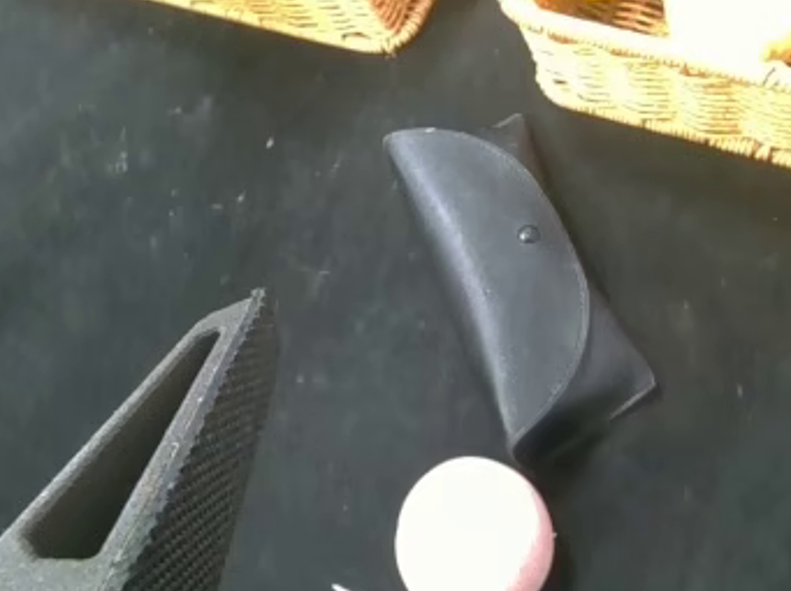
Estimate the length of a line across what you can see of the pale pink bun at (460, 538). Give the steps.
True size ≈ 6.5 cm
Opposite edges: (399, 518), (548, 568)
Size in the image = √((548 − 399)² + (568 − 518)²) = 157 px
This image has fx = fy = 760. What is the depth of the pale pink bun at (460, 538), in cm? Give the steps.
Distance = focal length × true size / size in the image = 760 × 6.5 / 157 = 31.5 cm
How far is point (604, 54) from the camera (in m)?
0.325
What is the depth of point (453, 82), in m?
0.415
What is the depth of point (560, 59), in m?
0.349
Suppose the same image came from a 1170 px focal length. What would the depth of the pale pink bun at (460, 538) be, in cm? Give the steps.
Distance = focal length × true size / size in the image = 1170 × 6.5 / 157 = 48.4 cm
